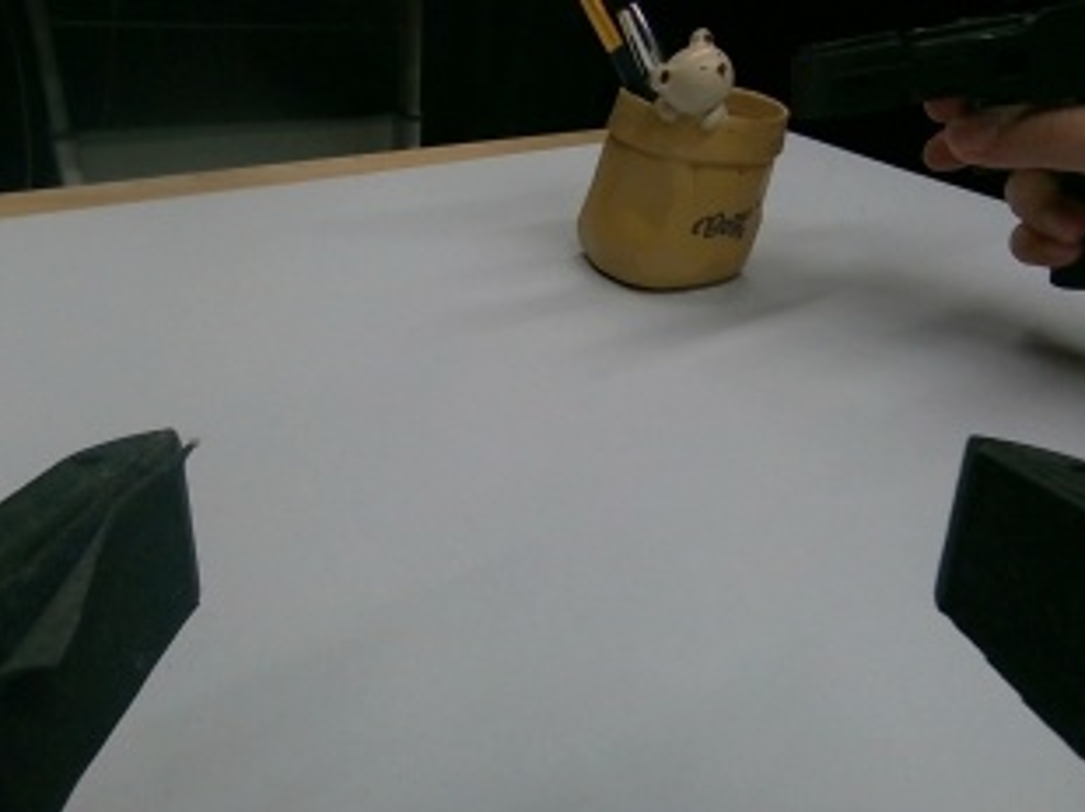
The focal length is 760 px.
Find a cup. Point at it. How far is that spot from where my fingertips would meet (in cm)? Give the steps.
Where the fingertips would meet: at (555, 471), depth: about 11.4 cm
Cup: at (673, 204), depth: about 32.2 cm
Ahead = object depth - fingertip depth = 32.2 - 11.4 = 20.8 cm
Right of the fingertips: about 6.8 cm
Down from the fingertips: about -9.9 cm
Straight-line distance = sqrt(ahead^2 + right^2 + down^2) = sqrt(20.8^2 + 6.8^2 + (-9.9)^2) = 24.0 cm
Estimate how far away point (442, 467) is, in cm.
23.1
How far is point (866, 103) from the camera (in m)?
0.29
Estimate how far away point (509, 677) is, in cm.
17.1
